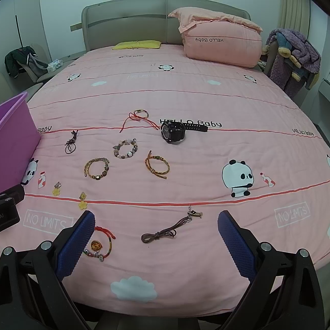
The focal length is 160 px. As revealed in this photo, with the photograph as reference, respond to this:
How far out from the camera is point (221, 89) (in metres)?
0.660

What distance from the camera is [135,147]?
384mm

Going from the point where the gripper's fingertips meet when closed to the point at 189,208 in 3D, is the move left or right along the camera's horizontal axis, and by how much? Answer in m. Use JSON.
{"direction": "right", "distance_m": 0.055}

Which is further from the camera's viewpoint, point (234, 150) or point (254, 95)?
point (254, 95)

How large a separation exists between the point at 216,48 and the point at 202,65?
0.652ft

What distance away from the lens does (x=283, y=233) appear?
248 mm

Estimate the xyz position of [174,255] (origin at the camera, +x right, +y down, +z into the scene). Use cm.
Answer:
(1.8, 15.6, 23.7)

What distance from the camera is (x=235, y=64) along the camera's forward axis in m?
0.958

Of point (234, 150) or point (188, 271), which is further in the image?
point (234, 150)

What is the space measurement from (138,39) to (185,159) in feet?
5.444

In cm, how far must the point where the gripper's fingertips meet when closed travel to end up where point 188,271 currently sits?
17.4

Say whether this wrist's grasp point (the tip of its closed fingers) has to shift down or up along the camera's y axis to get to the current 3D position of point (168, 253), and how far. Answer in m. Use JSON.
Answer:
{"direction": "down", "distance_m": 0.109}

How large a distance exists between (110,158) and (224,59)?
1.144 metres

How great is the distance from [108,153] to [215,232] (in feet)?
1.012

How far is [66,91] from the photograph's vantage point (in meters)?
0.632

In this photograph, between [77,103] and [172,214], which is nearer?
[172,214]

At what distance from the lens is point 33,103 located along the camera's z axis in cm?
60.3

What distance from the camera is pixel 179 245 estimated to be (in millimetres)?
249

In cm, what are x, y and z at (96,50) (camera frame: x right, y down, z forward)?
(-71.6, -126.8, 124.1)

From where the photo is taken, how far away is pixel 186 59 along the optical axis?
37.92 inches

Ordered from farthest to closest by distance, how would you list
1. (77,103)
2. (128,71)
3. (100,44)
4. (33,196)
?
(100,44) → (128,71) → (77,103) → (33,196)

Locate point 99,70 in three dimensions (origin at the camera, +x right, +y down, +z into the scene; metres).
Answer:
(-0.410, -0.611, 0.802)

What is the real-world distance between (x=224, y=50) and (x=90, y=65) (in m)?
0.997

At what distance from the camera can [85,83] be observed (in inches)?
26.92

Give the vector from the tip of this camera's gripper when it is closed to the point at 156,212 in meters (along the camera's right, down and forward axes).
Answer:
(-0.009, 0.047, 0.159)

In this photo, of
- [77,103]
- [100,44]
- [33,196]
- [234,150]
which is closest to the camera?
[33,196]

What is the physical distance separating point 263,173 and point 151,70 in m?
0.761
